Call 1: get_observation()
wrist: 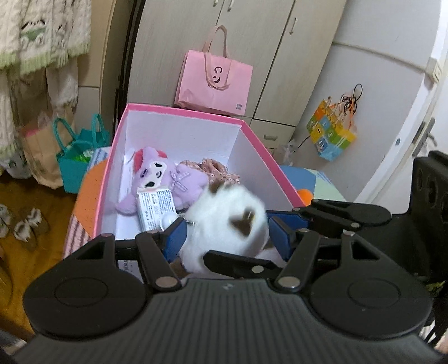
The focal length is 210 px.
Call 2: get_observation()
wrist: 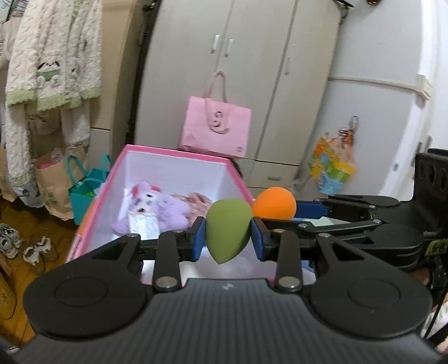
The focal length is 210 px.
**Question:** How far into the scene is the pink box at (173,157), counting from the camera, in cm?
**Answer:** 38.6 cm

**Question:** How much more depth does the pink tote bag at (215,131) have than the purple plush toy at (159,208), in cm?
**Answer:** 67.6 cm

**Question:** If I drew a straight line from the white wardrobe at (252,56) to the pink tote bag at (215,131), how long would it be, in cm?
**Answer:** 44.9 cm

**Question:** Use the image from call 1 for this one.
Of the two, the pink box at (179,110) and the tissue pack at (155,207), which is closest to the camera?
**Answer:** the tissue pack

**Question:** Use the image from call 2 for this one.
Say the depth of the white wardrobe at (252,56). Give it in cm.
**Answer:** 95.6 cm

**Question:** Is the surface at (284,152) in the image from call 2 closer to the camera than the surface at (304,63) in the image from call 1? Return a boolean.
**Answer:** false

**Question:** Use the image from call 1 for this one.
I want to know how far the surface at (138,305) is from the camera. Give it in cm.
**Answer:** 4.6 cm

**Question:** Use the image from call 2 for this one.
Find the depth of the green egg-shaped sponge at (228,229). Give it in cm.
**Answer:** 13.7 cm

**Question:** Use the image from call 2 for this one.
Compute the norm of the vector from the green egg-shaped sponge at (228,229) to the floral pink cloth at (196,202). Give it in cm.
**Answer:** 21.4 cm

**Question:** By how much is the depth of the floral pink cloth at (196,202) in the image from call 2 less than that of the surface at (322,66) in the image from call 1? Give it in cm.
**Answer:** 74.0 cm

